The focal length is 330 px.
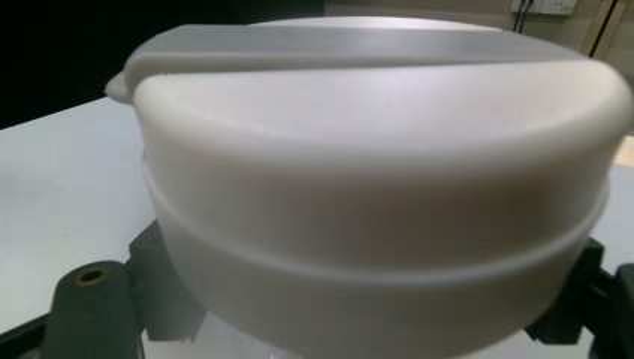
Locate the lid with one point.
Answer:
(374,186)

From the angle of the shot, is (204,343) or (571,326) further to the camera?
(204,343)

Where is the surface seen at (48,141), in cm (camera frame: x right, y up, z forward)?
(-25.7, 3.6, 31.0)

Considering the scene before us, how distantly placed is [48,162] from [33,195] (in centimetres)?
5.1

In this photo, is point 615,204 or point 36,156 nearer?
point 615,204

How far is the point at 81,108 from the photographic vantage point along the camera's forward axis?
38.0 cm

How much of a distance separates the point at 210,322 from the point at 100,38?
71.6 cm

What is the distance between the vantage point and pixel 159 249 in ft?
0.232

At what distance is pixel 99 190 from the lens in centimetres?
24.0

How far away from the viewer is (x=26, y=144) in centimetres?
30.5

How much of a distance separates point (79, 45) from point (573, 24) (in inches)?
54.33

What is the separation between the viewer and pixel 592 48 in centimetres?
105.1

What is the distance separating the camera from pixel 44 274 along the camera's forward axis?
0.581 feet

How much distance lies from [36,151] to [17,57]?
405mm

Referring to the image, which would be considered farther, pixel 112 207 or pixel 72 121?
pixel 72 121

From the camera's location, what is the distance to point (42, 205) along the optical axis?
8.95 inches

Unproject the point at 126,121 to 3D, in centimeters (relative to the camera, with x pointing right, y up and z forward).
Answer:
(-20.1, 6.0, 34.1)

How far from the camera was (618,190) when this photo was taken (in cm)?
22.3
